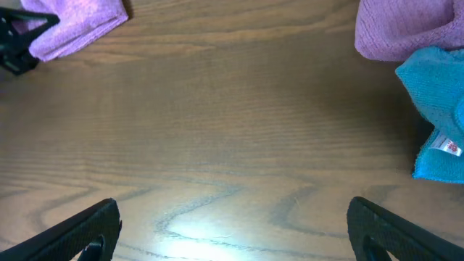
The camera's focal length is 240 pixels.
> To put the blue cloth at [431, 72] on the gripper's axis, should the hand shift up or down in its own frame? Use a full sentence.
To aim directly at the blue cloth at [431, 72], the end effector must shift, in its own frame, up.
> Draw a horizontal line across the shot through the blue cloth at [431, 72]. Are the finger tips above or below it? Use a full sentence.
The finger tips appear below the blue cloth at [431, 72] in the shot.
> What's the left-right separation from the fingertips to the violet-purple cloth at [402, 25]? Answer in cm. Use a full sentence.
The left-right offset of the violet-purple cloth at [402, 25] with respect to the end effector is 18.1 cm to the right.
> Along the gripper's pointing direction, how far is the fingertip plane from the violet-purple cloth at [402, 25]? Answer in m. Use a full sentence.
Ignoring sideways offset, the violet-purple cloth at [402, 25] is ahead of the fingertips along the approach axis by 0.200 m.
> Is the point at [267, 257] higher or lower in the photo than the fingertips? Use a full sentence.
In the photo, the point at [267, 257] appears lower than the fingertips.
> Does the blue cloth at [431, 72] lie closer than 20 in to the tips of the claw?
Yes.
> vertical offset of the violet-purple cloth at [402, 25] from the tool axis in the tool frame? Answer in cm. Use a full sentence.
The up/down offset of the violet-purple cloth at [402, 25] from the tool axis, in gripper coordinates, is 6.9 cm up.
